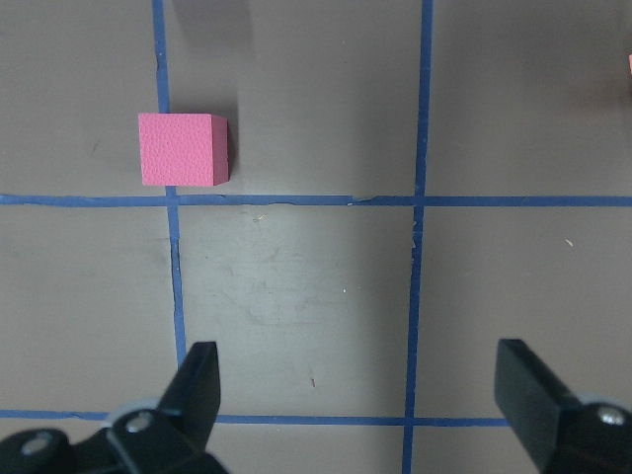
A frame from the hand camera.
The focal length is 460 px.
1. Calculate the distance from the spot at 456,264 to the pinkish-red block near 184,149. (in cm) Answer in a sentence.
From the spot at 456,264 to the pinkish-red block near 184,149 it is 27.6 cm.
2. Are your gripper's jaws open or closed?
Open
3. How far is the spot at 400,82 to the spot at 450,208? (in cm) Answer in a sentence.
The distance separating the spot at 400,82 and the spot at 450,208 is roughly 12.8 cm.
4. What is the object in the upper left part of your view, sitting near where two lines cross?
A pink block
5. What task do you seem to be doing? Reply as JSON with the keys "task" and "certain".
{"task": "possibly picking up or moving a block on a taped grid", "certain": false}
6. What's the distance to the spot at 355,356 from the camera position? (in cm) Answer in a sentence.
The distance between the lens and the spot at 355,356 is 48.0 cm.
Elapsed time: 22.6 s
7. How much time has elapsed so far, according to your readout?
The elapsed time is 22.6 seconds.
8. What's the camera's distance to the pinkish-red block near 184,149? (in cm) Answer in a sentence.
The camera sees the pinkish-red block near 184,149 at a depth of 37.9 cm.
